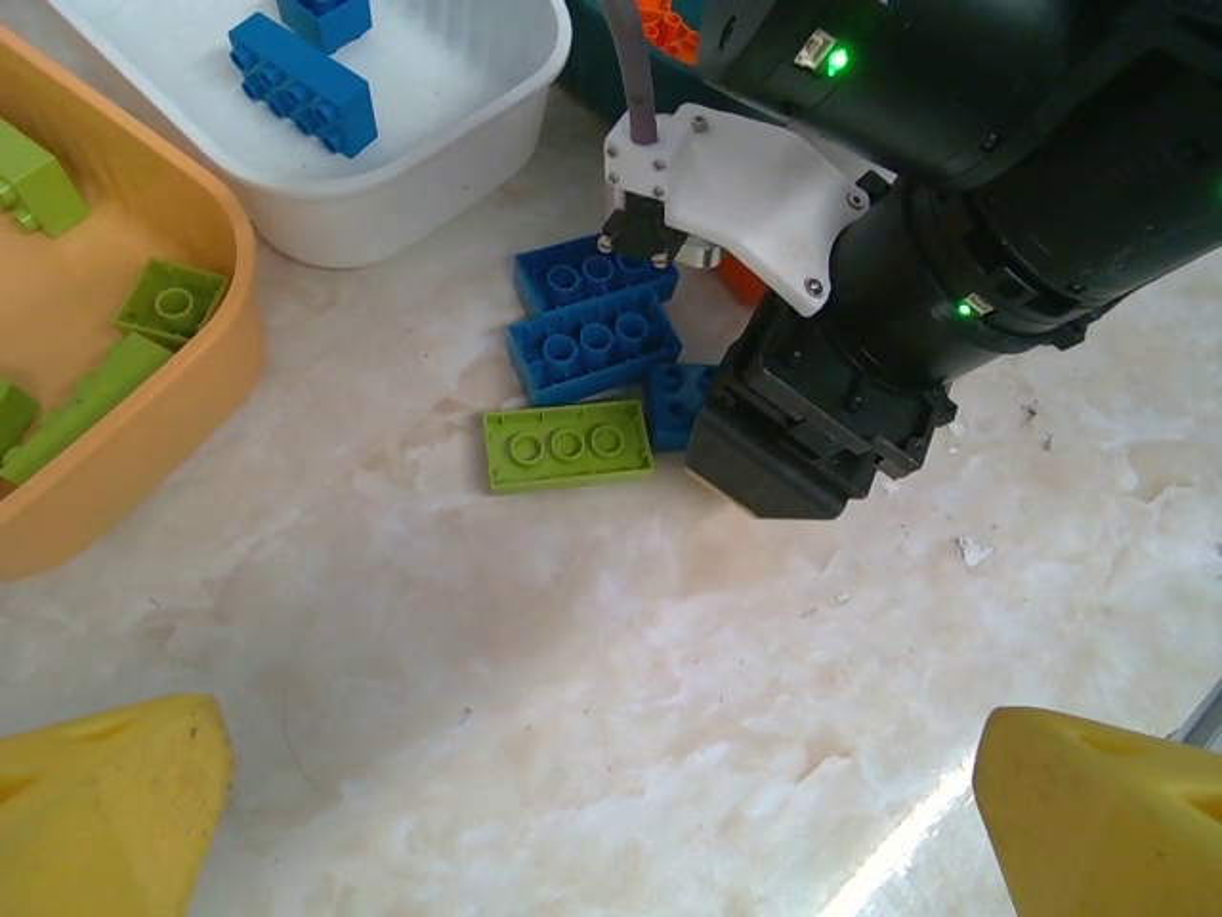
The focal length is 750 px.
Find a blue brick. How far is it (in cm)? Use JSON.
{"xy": [312, 90], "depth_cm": 32.0}
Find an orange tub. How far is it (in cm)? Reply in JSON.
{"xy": [159, 209], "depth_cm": 29.1}
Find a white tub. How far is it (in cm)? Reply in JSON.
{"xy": [461, 71], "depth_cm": 37.2}
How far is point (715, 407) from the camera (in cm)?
23.9
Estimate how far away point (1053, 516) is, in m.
0.324
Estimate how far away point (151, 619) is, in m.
0.260
